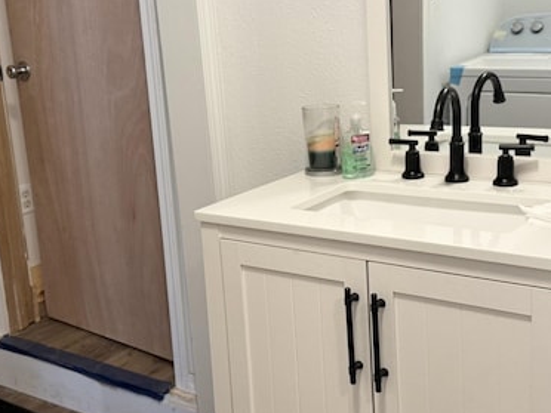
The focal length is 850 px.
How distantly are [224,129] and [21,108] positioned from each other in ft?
3.38

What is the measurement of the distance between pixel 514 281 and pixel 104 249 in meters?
1.68

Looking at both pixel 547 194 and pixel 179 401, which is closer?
pixel 547 194

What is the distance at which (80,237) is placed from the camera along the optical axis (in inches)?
110

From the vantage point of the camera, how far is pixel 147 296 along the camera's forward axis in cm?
265

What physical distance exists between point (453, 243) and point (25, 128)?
1.87 meters

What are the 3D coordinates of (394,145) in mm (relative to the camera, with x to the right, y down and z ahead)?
(264, -135, 1876)

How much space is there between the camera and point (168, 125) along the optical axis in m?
2.25

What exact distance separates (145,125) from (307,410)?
1124 millimetres

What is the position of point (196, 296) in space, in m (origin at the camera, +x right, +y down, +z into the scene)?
(-0.21, 0.24, 2.22)

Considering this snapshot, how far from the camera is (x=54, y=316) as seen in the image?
117 inches

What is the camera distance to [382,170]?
1906 millimetres

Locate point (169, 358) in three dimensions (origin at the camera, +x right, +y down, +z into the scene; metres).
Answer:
(-0.33, 0.47, 2.62)

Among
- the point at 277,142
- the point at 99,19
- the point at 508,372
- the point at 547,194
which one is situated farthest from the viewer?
the point at 99,19

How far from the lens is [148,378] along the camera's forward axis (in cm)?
250

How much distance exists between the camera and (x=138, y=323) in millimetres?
2699

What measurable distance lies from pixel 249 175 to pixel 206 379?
569 millimetres

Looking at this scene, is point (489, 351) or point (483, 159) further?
point (483, 159)

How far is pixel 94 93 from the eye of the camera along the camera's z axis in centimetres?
255

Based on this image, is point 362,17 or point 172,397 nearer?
point 362,17

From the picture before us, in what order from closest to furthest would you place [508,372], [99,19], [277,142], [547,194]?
[508,372] < [547,194] < [277,142] < [99,19]

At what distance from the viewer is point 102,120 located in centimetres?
256

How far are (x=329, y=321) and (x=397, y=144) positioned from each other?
0.49m
